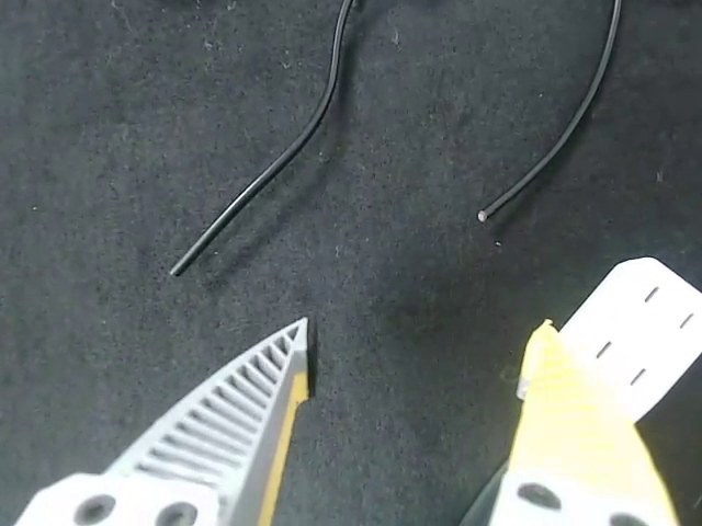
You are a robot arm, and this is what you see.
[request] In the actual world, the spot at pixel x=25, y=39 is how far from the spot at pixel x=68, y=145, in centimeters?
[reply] ~5.2 cm
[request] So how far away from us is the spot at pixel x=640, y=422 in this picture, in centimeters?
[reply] ~15.9 cm
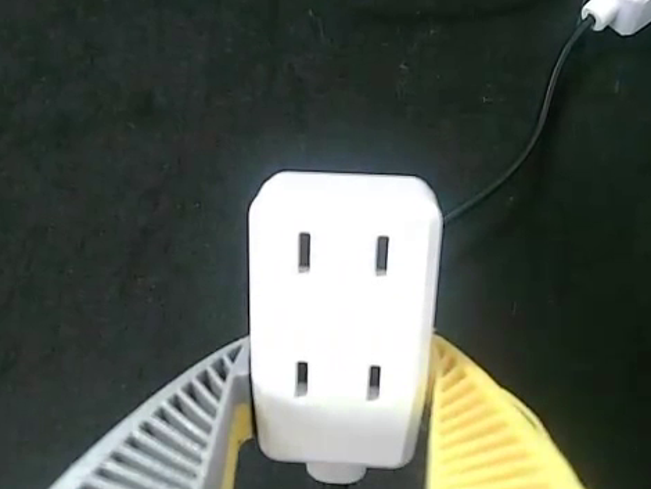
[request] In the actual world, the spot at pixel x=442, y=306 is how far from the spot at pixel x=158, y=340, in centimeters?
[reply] ~10.0 cm
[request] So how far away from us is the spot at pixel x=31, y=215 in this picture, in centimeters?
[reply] ~24.7 cm
